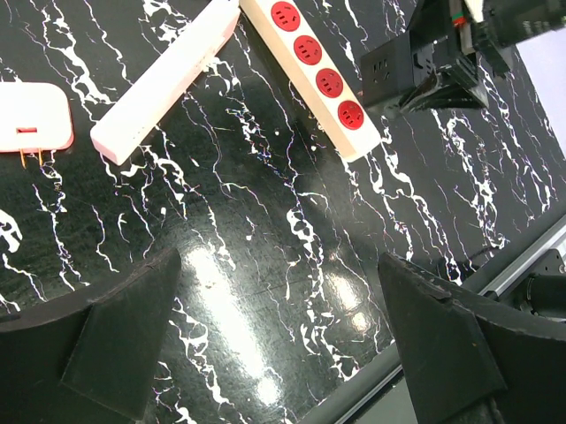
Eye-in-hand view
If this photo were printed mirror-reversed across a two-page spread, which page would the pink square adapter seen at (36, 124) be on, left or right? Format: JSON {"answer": "right"}
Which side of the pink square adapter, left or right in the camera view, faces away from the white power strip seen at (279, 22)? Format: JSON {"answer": "left"}
